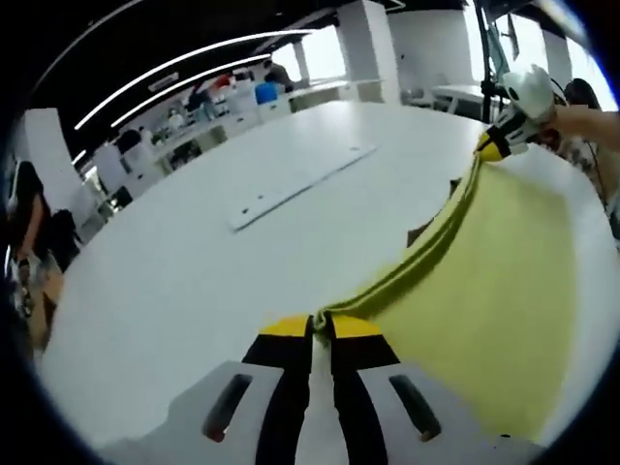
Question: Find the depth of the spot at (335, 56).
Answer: Maybe 371.4 cm.

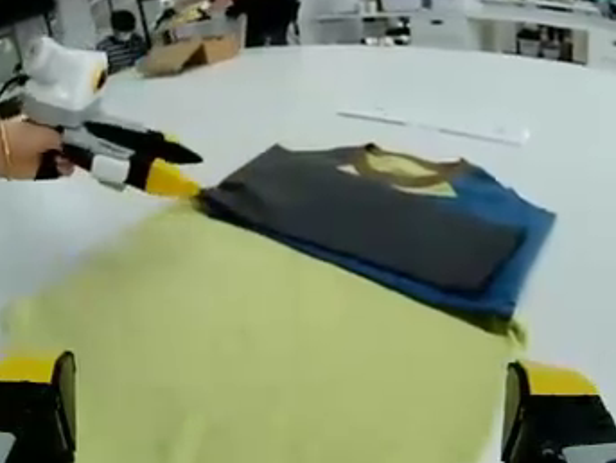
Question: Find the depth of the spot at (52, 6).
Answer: Maybe 380.7 cm.

